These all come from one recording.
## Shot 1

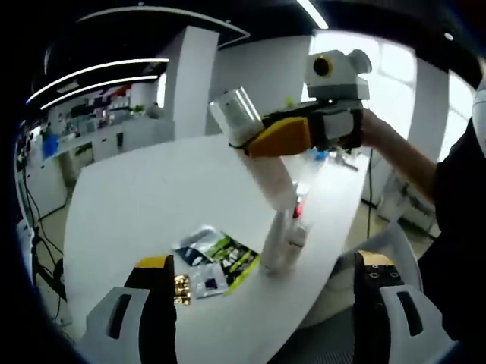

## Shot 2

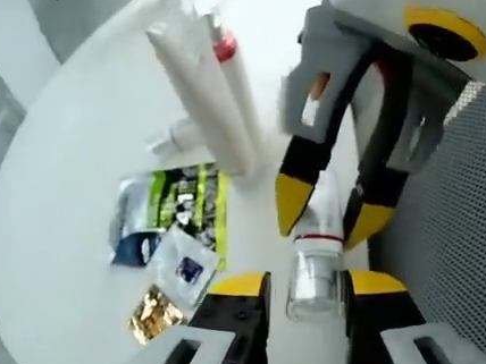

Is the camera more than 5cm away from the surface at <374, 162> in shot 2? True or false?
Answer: True.
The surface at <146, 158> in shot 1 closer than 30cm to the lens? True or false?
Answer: False.
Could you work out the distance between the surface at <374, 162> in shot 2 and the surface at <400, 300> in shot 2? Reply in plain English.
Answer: roughly 7.4cm
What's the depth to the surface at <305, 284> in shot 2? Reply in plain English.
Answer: Close to 10.3cm.
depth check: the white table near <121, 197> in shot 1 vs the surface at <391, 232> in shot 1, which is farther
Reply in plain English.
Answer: The white table near <121, 197> in shot 1 lies farther out.
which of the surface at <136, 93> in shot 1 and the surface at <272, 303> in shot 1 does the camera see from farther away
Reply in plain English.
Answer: The surface at <136, 93> in shot 1 is the farther one.
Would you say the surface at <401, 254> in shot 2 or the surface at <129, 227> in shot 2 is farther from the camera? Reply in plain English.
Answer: the surface at <129, 227> in shot 2
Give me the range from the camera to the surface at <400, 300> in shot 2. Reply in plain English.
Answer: I'd estimate 6.5cm.
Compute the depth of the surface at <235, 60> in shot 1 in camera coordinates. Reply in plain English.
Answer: That's 242.1cm.
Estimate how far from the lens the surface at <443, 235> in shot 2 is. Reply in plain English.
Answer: Somewhere near 13.1cm.
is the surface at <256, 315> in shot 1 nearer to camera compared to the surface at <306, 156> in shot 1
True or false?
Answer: True.
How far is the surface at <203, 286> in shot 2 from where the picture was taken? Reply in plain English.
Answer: I'd estimate 20.9cm.
